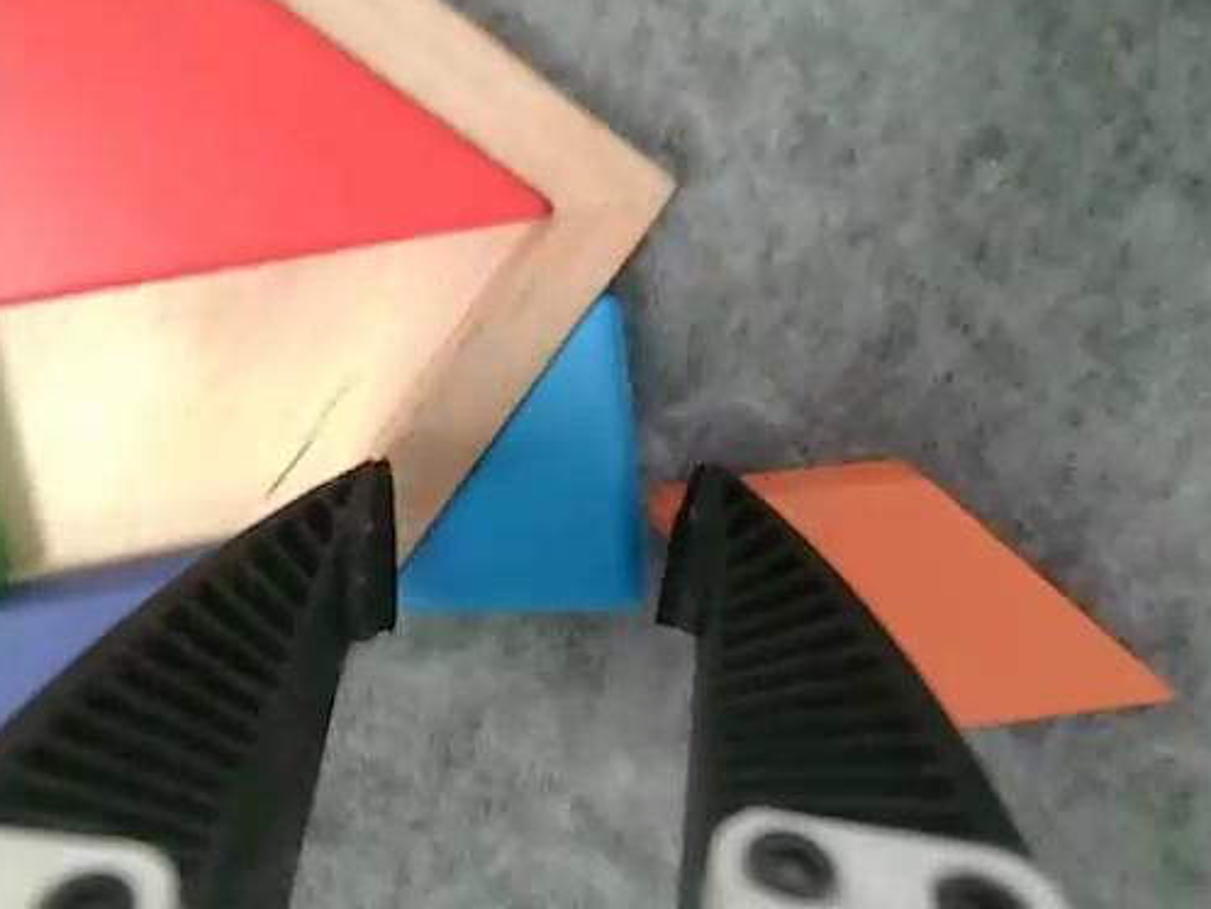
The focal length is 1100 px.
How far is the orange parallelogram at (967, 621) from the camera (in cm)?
14.2
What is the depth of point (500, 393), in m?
0.127
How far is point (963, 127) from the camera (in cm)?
13.5
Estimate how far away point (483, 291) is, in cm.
13.0
